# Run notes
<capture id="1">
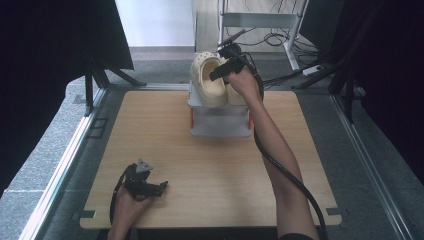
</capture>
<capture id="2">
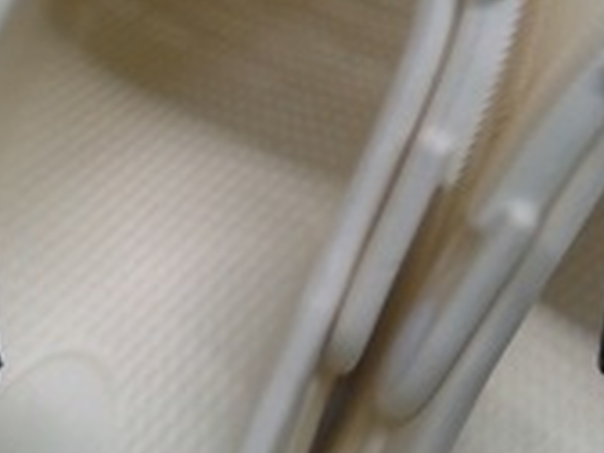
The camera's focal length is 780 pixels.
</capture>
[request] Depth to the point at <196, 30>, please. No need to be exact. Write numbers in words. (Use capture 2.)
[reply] seven inches
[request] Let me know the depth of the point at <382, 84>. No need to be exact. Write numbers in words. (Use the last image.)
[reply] seven inches
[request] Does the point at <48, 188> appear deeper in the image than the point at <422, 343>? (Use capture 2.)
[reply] yes
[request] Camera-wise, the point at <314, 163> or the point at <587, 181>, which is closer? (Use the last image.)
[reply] the point at <587, 181>
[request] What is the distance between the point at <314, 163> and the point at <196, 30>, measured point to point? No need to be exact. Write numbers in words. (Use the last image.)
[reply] two inches
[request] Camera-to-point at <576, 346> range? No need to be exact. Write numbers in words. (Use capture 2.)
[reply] six inches
